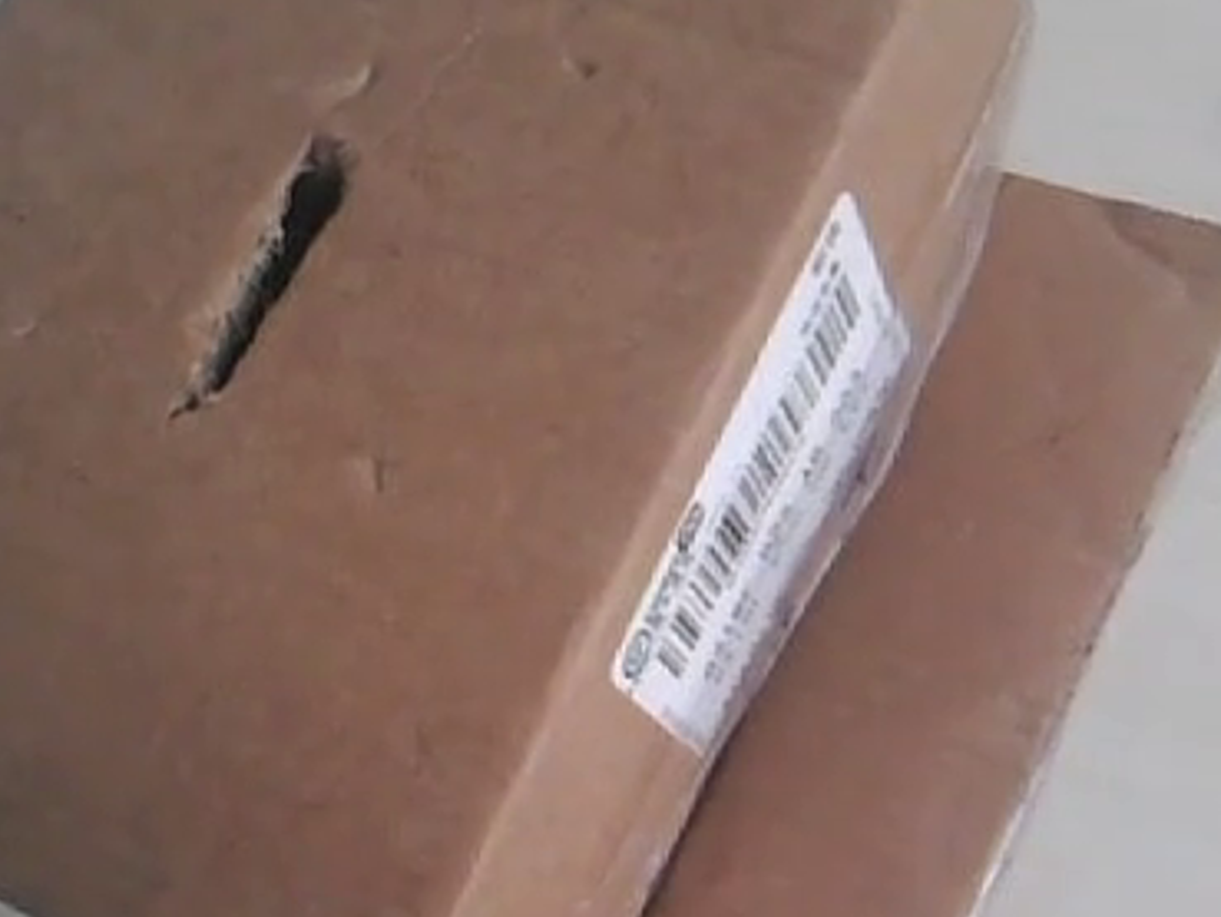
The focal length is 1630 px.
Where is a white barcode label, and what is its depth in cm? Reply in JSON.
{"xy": [762, 471], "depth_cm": 24.2}
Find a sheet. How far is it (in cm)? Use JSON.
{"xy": [964, 653], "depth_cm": 30.9}
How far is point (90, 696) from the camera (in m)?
0.222
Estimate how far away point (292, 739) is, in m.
0.215
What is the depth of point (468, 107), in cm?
23.5
